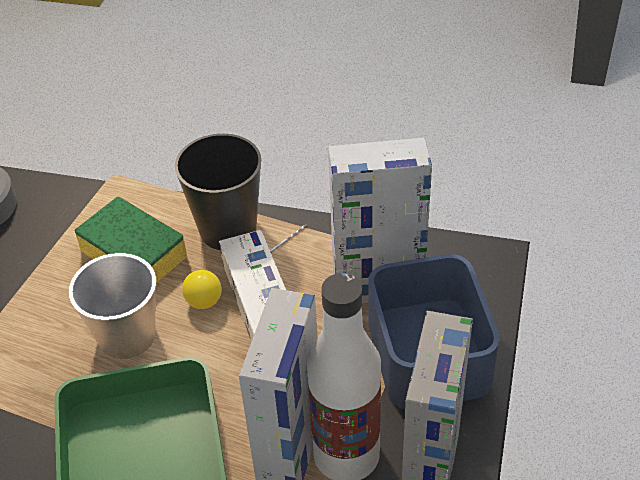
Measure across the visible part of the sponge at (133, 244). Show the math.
Real size ~ 10.6 cm
Endpoints: (90, 218), (172, 267)
Apparent size = sqrt((172 - 90)**2 + (267 - 218)**2) = 96 px
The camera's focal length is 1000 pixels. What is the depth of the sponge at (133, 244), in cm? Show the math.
Depth = focal length * real size / apparent size = 1000 * 10.6 / 96 = 110.4 cm
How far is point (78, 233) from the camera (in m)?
1.06
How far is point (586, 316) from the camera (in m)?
1.86
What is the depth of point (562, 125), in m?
2.22
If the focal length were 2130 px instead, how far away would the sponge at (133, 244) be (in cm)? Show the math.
Depth = focal length * real size / apparent size = 2130 * 10.6 / 96 = 235.2 cm
